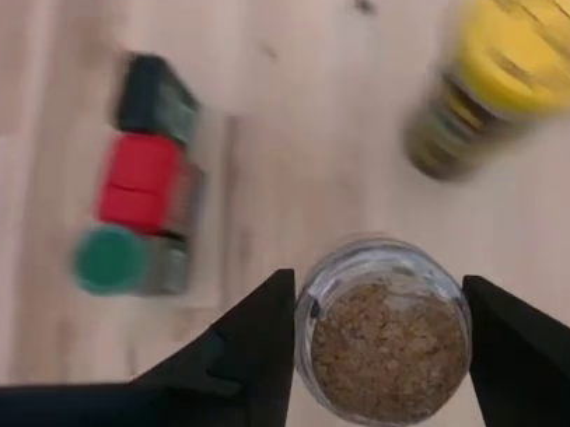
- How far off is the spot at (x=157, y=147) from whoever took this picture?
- 32.0 centimetres
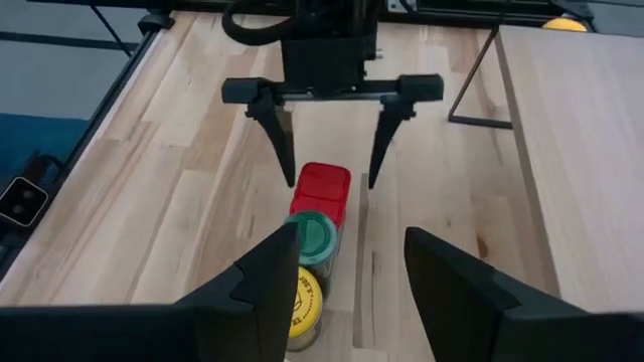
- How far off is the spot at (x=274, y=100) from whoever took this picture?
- 27.6 centimetres
